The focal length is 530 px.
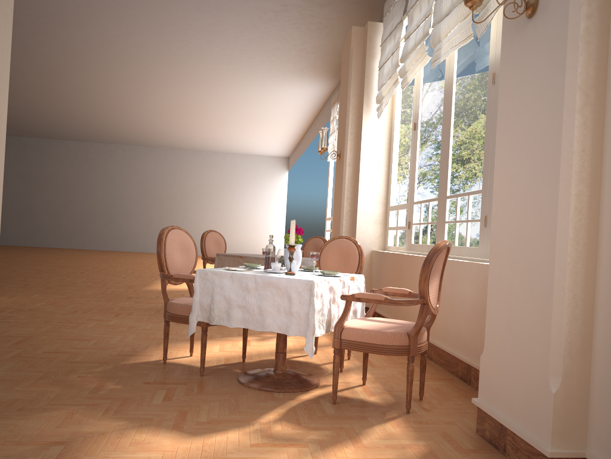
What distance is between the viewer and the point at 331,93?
11.3m

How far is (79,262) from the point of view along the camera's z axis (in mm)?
12848

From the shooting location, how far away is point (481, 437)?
252cm

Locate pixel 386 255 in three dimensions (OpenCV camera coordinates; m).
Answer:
(0.85, 0.20, 5.53)

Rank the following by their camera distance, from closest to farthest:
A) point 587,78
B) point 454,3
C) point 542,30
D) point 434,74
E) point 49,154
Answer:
point 587,78 → point 542,30 → point 454,3 → point 434,74 → point 49,154

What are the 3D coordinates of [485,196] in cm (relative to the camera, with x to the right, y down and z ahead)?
(126, -28, 371)

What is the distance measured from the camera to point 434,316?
9.94 feet

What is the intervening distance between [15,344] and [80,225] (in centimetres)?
1708

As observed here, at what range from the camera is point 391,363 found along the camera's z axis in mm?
3966

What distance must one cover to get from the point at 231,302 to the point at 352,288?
77 cm

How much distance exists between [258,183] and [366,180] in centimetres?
1467

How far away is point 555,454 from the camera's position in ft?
6.42

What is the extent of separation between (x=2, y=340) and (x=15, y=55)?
7.95 m

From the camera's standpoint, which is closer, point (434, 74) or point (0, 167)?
point (434, 74)

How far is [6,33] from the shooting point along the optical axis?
6095mm

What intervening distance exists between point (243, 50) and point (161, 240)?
6.25 m

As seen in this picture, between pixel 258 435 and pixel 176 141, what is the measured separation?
681 inches

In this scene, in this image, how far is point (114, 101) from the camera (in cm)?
1310

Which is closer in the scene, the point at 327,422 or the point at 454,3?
the point at 327,422

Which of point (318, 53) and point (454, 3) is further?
point (318, 53)

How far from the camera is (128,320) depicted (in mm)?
5166

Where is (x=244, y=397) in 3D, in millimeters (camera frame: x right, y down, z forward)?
(-334, 891, 2919)

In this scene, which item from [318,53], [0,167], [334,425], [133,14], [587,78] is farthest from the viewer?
[318,53]
